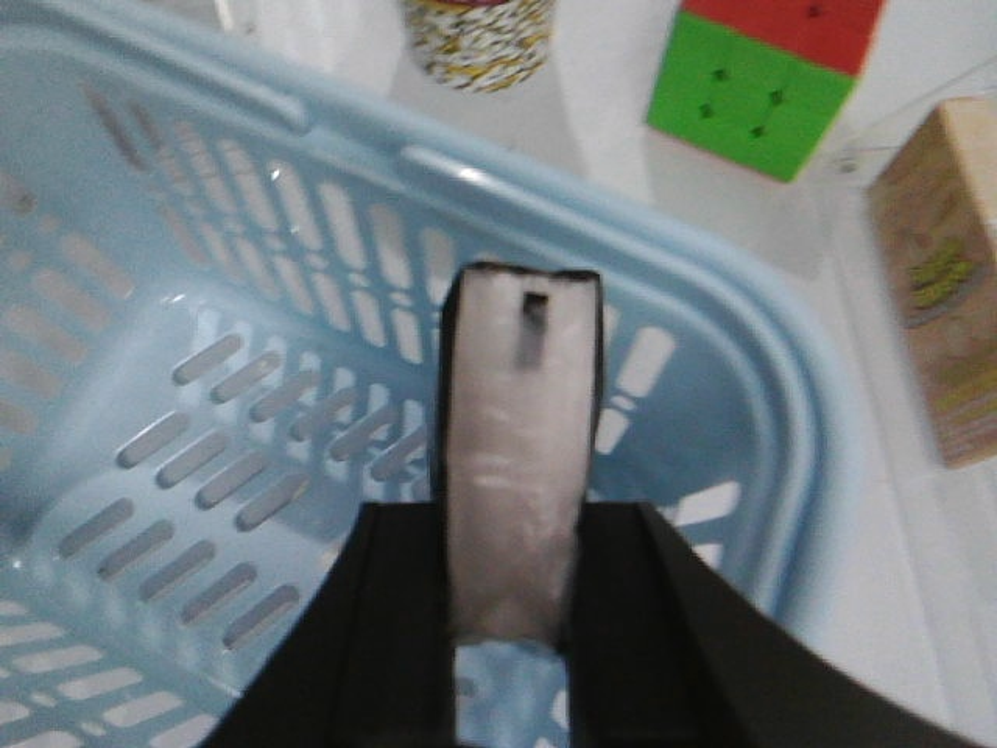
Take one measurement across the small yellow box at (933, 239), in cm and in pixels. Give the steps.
True size ≈ 14.6 cm
Edge pixels: (933, 112), (933, 421)
Size in the image = 421 - 112 = 309 px
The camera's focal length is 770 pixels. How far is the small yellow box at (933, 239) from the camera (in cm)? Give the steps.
Depth = focal length × true size / size in the image = 770 × 14.6 / 309 = 36.4 cm
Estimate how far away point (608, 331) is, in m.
0.248
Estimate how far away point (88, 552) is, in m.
0.353
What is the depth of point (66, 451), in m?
0.367
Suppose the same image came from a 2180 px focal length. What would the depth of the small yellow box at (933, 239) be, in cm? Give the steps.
Depth = focal length × true size / size in the image = 2180 × 14.6 / 309 = 103.0 cm
